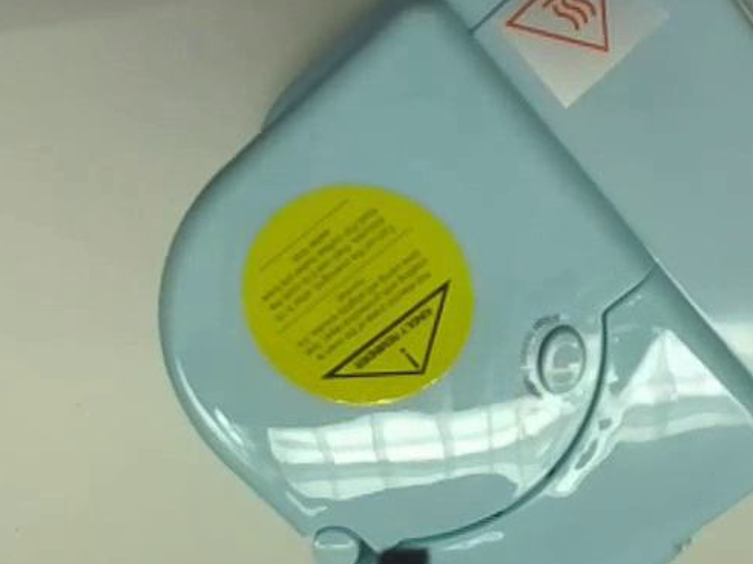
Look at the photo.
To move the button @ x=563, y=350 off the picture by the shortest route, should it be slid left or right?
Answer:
Right.
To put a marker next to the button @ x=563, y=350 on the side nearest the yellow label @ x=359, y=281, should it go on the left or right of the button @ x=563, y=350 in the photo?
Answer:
Left.
